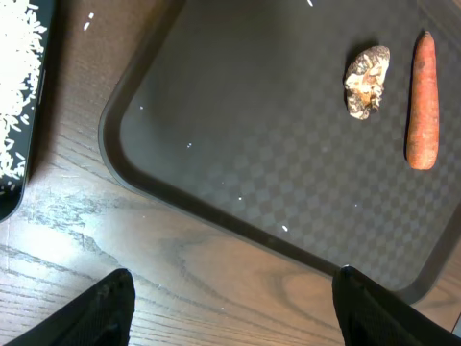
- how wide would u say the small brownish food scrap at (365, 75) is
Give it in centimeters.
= 3.6
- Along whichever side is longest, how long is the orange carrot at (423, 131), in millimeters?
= 134
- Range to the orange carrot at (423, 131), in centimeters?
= 31.4
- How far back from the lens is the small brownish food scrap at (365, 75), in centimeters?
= 27.9
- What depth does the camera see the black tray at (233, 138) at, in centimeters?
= 27.1
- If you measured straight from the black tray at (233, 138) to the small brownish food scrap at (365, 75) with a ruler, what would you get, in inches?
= 5.2
